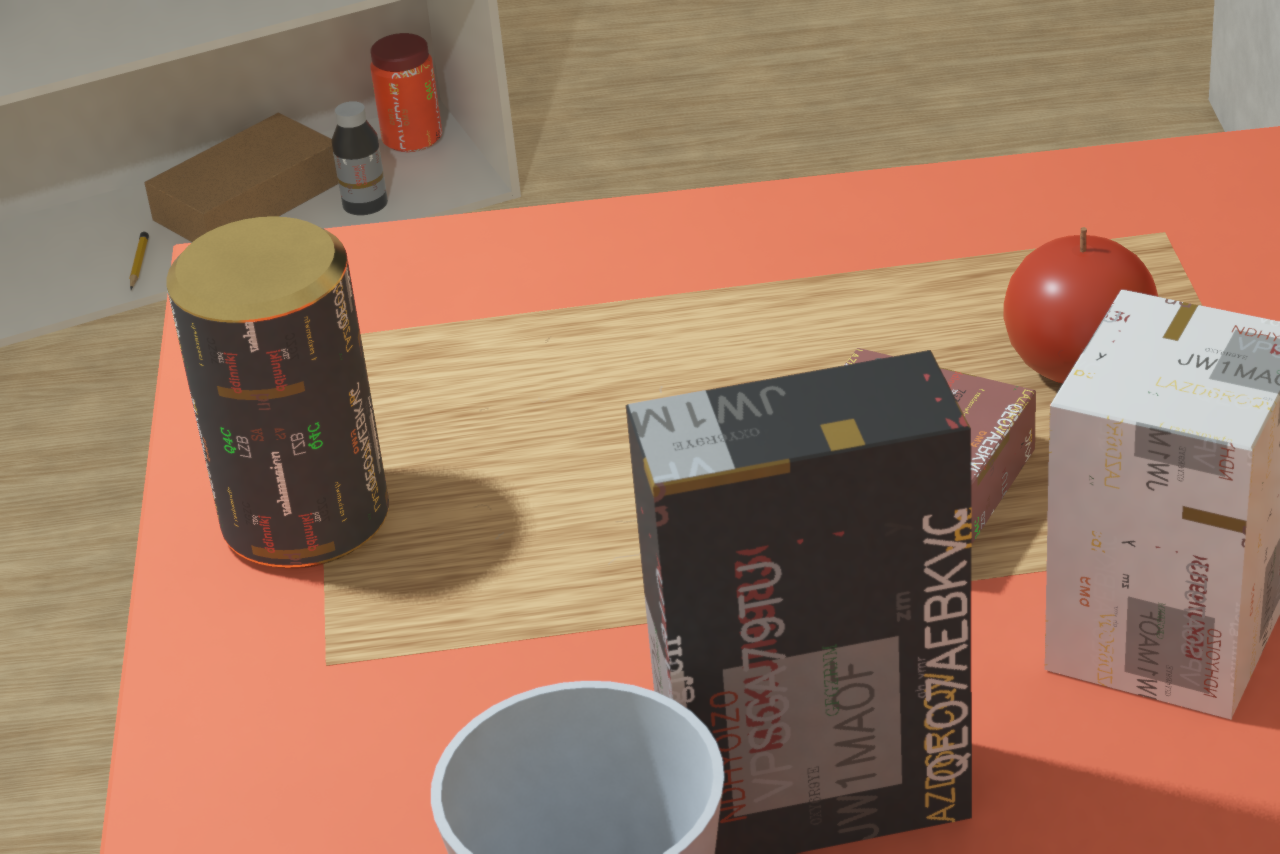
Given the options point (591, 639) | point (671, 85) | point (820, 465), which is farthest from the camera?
point (671, 85)

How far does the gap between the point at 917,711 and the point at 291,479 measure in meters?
0.27

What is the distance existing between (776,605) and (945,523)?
2.24 inches

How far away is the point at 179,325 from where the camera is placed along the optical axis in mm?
947

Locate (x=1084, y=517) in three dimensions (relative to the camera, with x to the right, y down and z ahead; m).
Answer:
(0.148, 0.030, 0.874)

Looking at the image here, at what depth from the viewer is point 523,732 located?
0.81 metres

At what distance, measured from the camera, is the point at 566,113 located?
9.335 feet

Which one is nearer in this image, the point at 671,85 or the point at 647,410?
the point at 647,410

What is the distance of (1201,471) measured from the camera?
2.757 ft

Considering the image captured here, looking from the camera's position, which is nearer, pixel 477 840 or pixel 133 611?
pixel 477 840

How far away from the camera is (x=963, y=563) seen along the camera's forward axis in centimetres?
80.2

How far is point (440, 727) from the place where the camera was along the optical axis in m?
0.92

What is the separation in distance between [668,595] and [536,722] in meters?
0.06

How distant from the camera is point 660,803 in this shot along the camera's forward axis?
32.04 inches

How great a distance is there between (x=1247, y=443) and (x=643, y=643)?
0.24 meters

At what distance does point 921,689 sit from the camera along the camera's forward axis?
0.83 metres

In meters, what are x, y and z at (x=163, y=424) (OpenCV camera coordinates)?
(-0.197, -0.001, 1.084)
